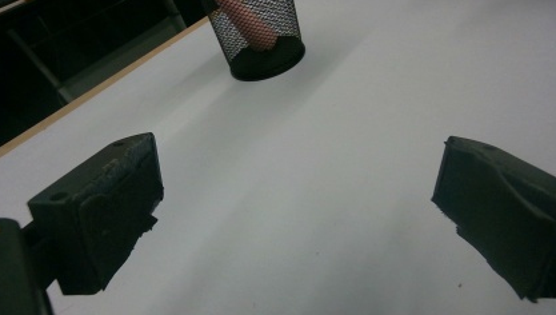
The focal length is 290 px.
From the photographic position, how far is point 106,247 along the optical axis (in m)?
0.066

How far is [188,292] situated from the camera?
146 millimetres

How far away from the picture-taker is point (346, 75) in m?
0.251

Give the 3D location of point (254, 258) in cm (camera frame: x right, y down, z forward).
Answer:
(-1.2, 5.2, 15.0)

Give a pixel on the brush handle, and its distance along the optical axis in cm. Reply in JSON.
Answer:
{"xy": [251, 28], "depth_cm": 26.3}

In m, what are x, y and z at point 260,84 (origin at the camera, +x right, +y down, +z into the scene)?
(-0.017, -0.070, 0.279)

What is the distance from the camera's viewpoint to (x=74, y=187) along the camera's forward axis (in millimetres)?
62

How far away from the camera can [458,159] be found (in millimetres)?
79

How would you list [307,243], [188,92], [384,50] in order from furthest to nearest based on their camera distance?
[188,92] → [384,50] → [307,243]

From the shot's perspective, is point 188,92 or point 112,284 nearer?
point 112,284

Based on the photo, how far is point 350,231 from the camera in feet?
0.480

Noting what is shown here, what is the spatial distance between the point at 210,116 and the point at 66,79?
1574 mm

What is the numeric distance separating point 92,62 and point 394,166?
5.847 ft

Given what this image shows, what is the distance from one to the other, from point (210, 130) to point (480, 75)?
20.9 cm

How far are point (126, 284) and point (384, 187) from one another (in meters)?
0.153

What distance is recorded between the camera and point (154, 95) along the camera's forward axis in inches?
13.05

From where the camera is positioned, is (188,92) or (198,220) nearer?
(198,220)

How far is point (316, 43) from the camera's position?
310 millimetres
